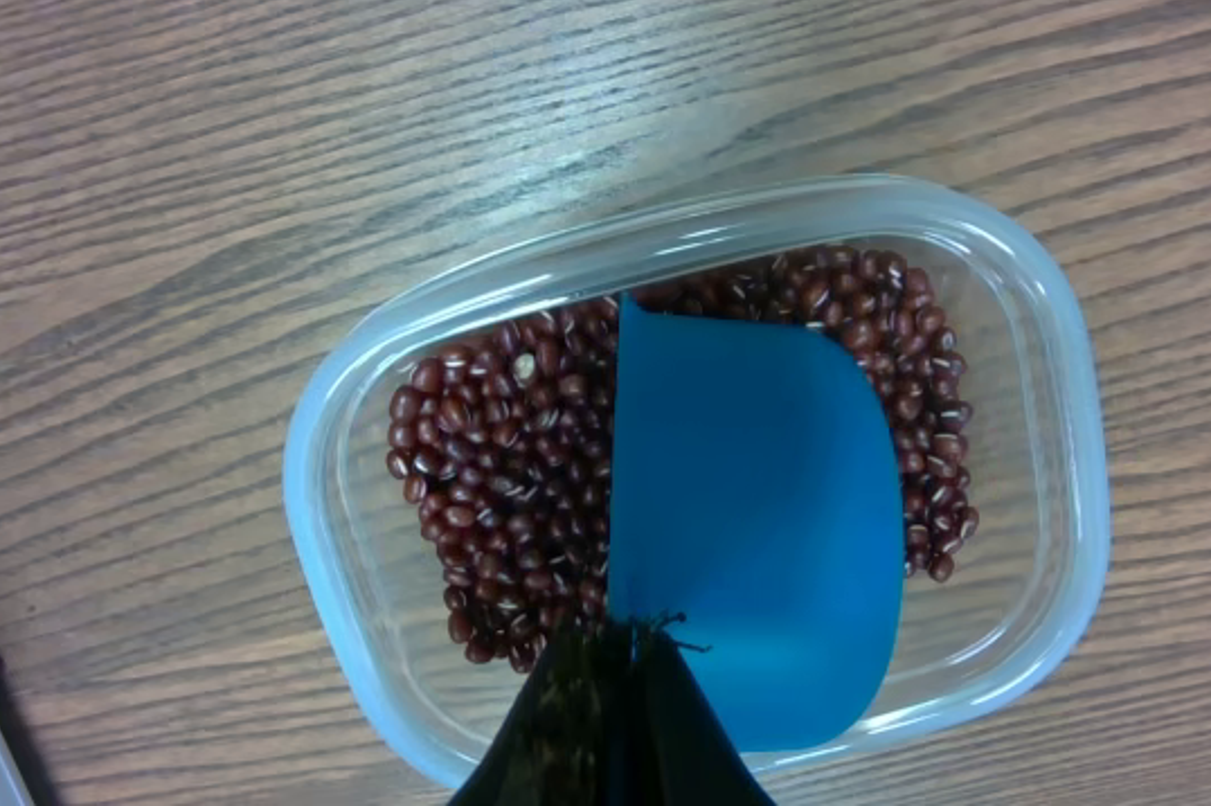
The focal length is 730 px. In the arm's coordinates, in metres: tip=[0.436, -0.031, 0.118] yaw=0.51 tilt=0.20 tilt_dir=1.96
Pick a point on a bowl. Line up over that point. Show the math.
Bowl: at (404, 672)
Going straight down, the gripper lands at: (628, 620)
Offset right in the picture ≈ -0.048 m
Offset up in the picture ≈ -0.040 m
Picture right, in the arm's axes = (cos(yaw), sin(yaw)) = (cos(0.51), sin(0.51)) = (0.873, 0.488)
Picture up, in the arm's axes = (-sin(yaw), cos(yaw)) = (-0.488, 0.873)
Move = offset right × picture right + offset up × picture up = -0.048 × (0.873, 0.488) + (-0.040) × (-0.488, 0.873) = (-0.022, -0.058) m
New position = tip + move = (0.436, -0.031) + (-0.022, -0.058) = (0.414, -0.089) m
Distance to move = √((-0.022)² + (-0.058)²) = 0.062 m
Lined up before the move (within 0.02 m)? 0.062 ≥ 0.02, so no
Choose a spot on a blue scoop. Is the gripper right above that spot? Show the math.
Blue scoop: at (759, 548)
Going straight down, the gripper lands at: (628, 620)
Offset right in the picture ≈ 0.020 m
Offset up in the picture ≈ 0.008 m
Picture right, in the arm's axes = (cos(yaw), sin(yaw)) = (cos(0.51), sin(0.51)) = (0.873, 0.488)
Picture up, in the arm's axes = (-sin(yaw), cos(yaw)) = (-0.488, 0.873)
Move = offset right × picture right + offset up × picture up = 0.020 × (0.873, 0.488) + 0.008 × (-0.488, 0.873) = (0.014, 0.017) m
New position = tip + move = (0.436, -0.031) + (0.014, 0.017) = (0.450, -0.014) m
Distance to move = √(0.014² + 0.017²) = 0.022 m
Lined up (within 0.02 m)? 0.022 ≥ 0.02, so no
